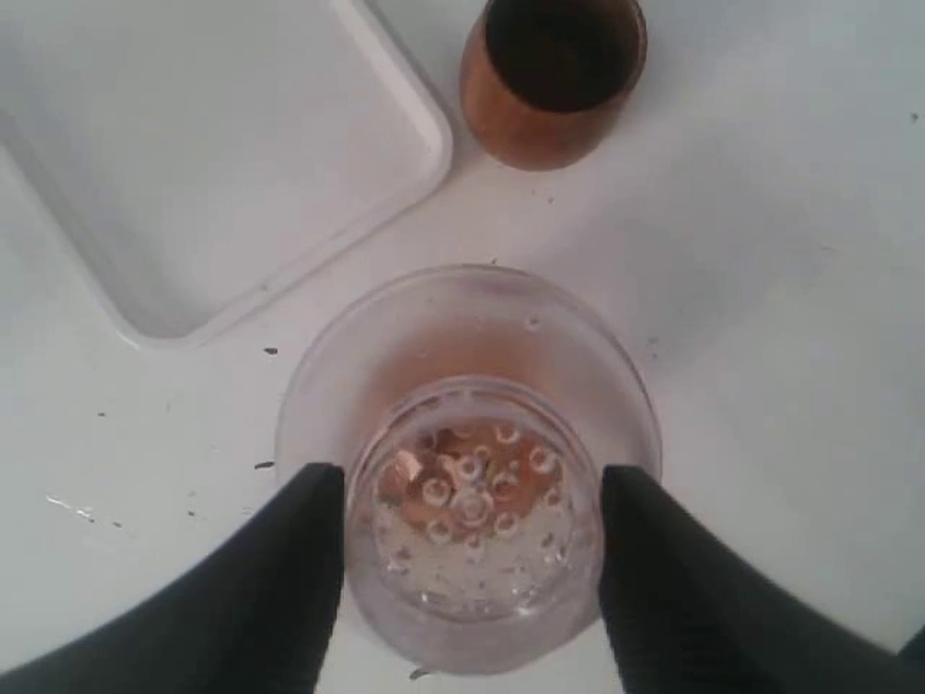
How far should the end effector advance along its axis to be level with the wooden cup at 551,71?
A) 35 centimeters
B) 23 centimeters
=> B)
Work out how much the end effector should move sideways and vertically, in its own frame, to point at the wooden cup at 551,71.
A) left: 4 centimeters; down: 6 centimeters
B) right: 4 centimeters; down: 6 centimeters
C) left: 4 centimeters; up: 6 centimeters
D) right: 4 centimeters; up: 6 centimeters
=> D)
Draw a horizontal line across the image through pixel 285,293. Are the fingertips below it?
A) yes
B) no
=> A)
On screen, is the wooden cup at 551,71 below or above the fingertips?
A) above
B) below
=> A)
